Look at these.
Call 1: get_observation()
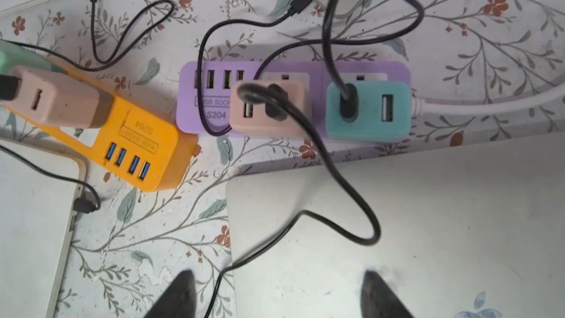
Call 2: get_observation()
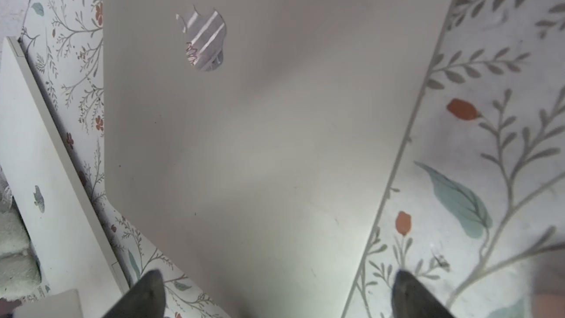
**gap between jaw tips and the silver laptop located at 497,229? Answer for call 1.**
16.3 centimeters

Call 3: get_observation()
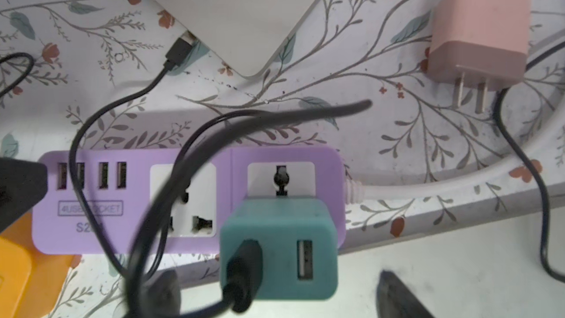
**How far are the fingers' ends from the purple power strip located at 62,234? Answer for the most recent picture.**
12.3 centimeters

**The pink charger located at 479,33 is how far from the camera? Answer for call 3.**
15.2 centimeters

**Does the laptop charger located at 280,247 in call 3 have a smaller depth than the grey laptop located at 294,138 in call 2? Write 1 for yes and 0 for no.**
1

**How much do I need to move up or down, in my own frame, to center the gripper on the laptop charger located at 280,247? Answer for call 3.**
up: 0.9 centimeters

